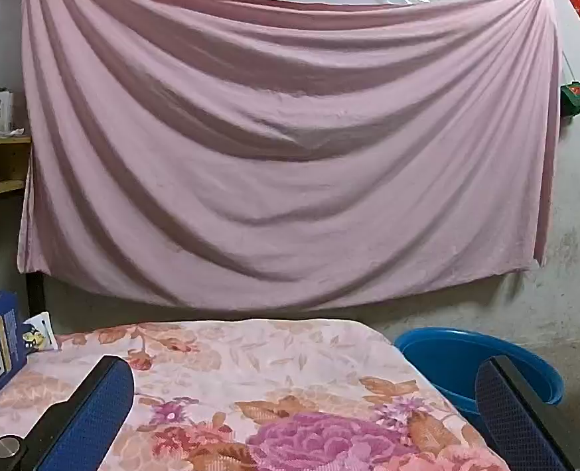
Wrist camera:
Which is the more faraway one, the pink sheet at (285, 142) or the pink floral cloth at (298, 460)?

pink sheet

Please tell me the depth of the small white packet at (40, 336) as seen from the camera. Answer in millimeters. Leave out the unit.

366

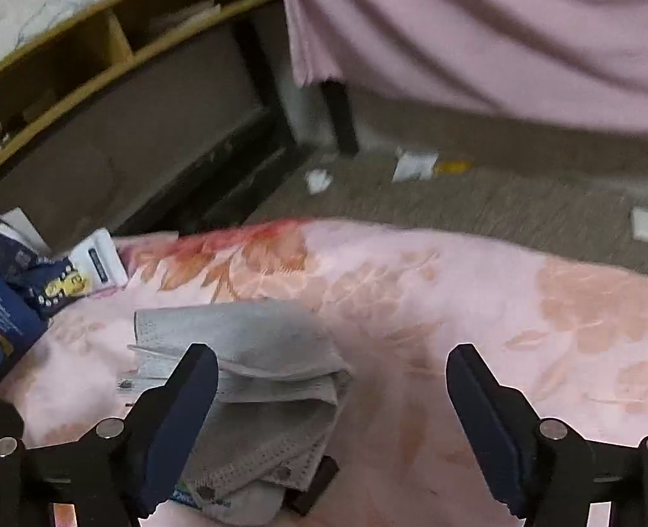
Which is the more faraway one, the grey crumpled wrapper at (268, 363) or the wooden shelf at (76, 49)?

wooden shelf

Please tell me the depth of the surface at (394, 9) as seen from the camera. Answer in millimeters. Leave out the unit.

691

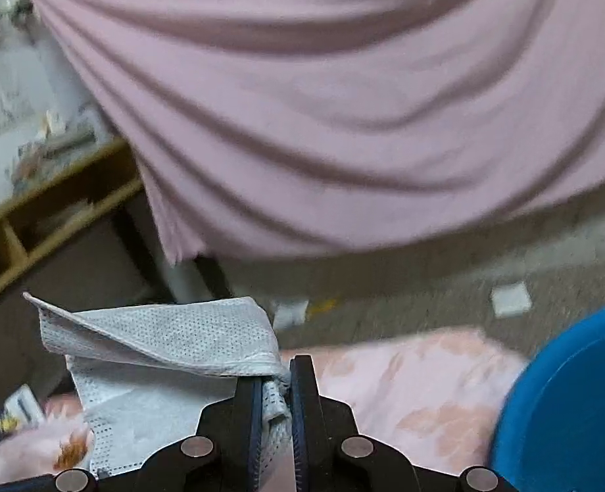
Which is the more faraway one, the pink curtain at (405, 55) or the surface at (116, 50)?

surface at (116, 50)

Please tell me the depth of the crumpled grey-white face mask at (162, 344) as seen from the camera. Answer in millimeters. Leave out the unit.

125

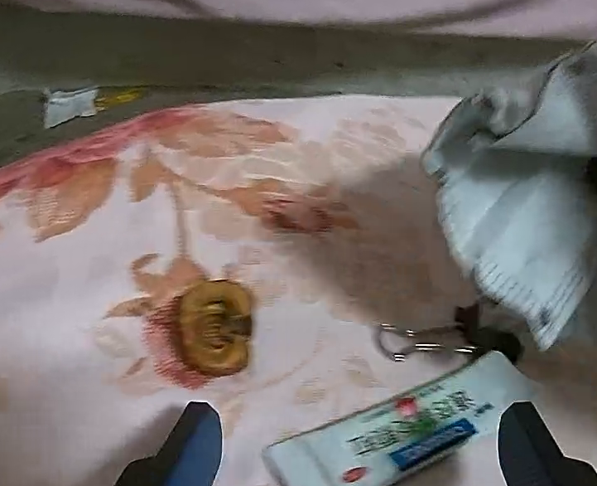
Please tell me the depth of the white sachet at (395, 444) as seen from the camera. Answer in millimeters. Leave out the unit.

117

